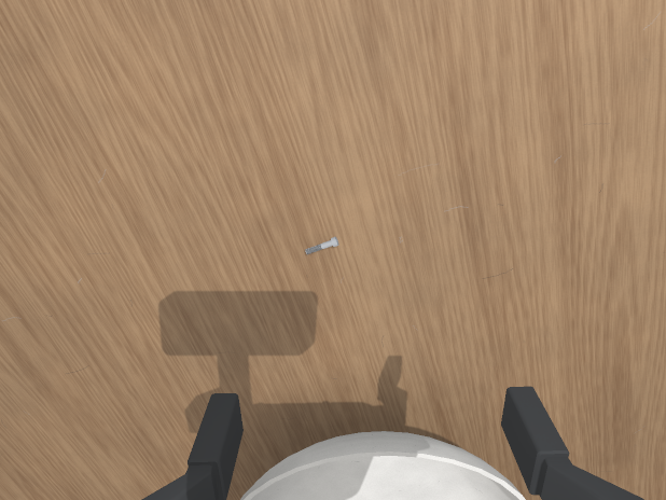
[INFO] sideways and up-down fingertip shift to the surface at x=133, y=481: left 0.151 meters, down 0.177 meters
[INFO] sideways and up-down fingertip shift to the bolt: left 0.018 meters, up 0.005 meters
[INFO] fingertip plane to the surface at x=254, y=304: 0.109 meters
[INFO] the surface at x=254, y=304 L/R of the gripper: left
